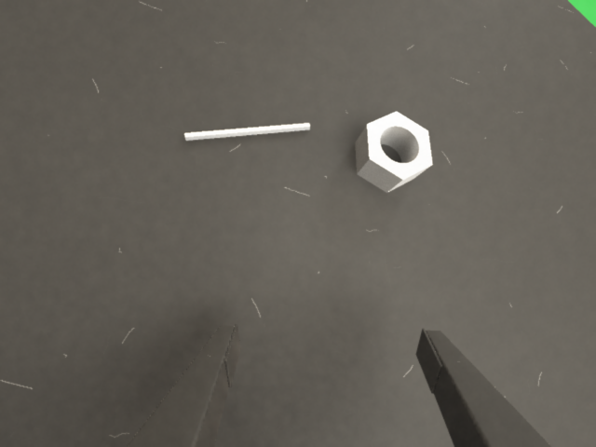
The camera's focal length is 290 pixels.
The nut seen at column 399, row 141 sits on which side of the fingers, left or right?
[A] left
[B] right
B
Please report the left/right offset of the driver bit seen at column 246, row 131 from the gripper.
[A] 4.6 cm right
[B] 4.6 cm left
B
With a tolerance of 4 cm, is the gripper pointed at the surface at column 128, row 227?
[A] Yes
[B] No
B
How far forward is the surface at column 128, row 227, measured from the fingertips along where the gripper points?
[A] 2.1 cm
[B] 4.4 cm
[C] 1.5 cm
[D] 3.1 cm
B
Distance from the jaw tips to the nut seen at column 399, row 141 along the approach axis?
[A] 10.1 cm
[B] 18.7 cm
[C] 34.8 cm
A
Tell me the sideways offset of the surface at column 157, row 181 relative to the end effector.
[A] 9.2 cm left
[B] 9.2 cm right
A
